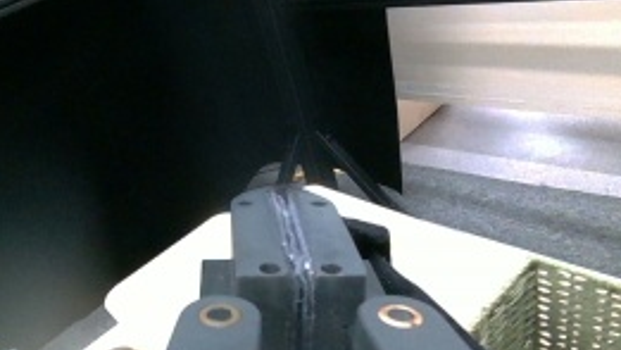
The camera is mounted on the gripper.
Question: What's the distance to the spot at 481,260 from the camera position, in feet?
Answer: 2.0 feet

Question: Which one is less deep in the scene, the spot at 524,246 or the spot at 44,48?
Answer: the spot at 44,48

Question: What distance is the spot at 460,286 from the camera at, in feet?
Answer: 1.9 feet

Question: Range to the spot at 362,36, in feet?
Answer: 4.8 feet

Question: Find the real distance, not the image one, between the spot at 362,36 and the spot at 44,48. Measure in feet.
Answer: 2.8 feet

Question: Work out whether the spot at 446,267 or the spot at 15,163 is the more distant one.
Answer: the spot at 15,163

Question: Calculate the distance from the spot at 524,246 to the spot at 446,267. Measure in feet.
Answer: 3.4 feet

